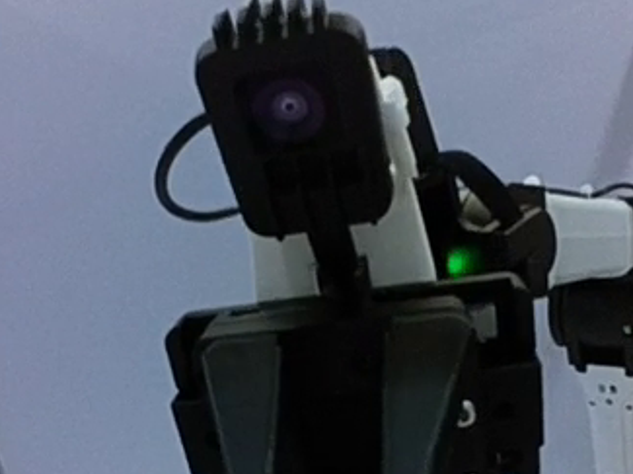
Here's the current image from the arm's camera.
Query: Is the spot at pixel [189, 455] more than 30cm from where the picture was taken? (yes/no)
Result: No
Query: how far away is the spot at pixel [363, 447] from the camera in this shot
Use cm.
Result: About 16.9cm
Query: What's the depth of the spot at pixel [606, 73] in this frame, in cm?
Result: About 74.8cm
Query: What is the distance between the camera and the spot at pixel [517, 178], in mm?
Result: About 764mm
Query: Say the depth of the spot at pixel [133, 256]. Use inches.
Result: About 30.7in
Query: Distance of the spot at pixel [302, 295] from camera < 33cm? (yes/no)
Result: Yes
